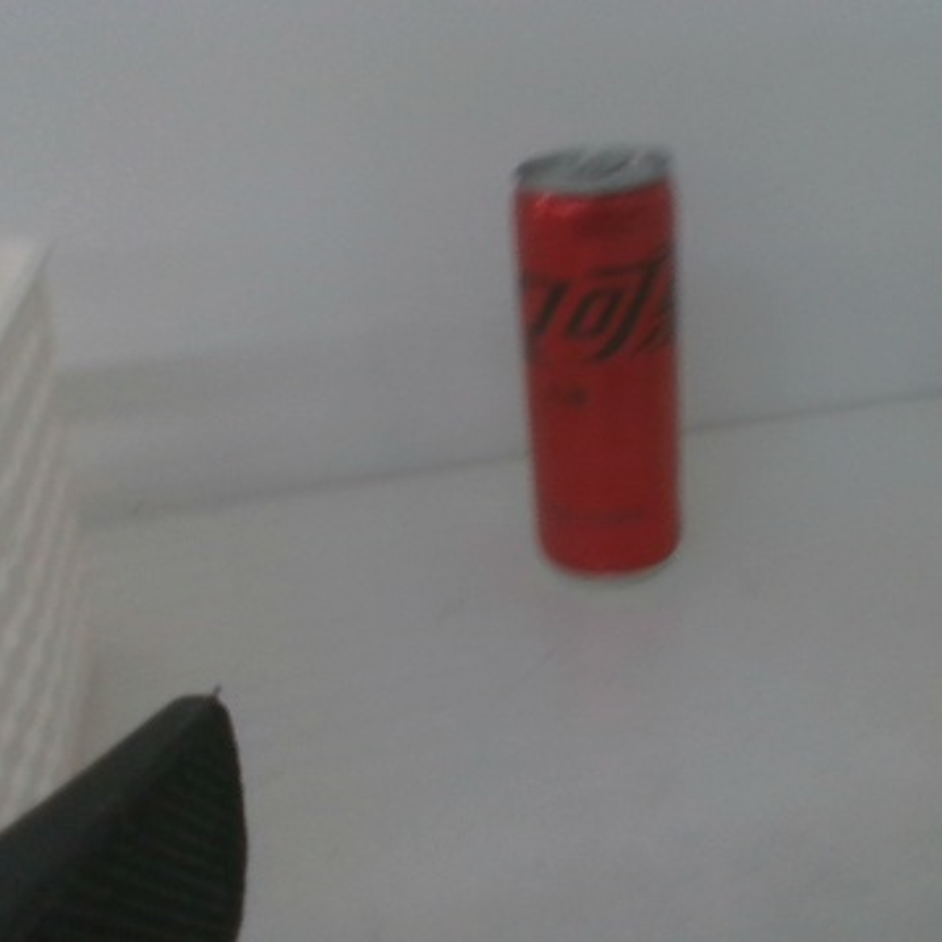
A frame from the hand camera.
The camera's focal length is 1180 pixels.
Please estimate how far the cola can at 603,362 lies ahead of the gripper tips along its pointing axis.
11in.
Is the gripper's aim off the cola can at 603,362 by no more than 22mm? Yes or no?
No
